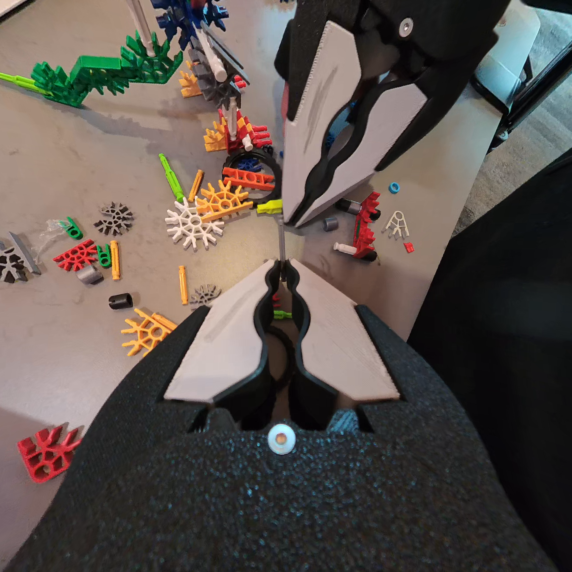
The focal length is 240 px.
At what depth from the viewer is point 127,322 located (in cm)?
14.2

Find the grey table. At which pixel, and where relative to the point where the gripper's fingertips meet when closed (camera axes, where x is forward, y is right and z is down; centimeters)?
[62, 340], offset (-1.4, -12.9, 4.7)

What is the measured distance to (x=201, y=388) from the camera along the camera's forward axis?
6.5 cm

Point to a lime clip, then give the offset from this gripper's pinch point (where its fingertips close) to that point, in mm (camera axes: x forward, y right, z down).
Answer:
[269, 206], offset (24, -12, -42)

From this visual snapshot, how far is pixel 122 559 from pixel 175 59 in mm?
203

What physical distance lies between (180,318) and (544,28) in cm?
301.6

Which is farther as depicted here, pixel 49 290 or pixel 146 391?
pixel 49 290

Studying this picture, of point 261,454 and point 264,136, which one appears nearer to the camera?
point 261,454

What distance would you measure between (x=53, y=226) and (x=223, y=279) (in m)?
0.101

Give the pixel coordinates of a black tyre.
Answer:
(277, 172)

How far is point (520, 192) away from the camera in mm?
210

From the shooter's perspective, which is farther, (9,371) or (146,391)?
(9,371)

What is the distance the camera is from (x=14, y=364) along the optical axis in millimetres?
131

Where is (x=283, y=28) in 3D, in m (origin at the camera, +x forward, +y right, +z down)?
(0.226, -0.002, -0.242)

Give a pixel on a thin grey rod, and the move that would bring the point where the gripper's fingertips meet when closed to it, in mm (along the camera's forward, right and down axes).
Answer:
(281, 241), offset (26, -4, -18)

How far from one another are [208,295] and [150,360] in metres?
0.087

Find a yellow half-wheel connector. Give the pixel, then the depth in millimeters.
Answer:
(222, 201), 164 millimeters

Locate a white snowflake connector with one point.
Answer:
[193,222]

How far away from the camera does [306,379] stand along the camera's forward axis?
6.9 centimetres

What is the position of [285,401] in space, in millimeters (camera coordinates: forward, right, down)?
(158, 0, 76)

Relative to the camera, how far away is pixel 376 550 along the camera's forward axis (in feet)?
0.124

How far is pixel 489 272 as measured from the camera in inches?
6.94

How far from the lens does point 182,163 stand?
177mm
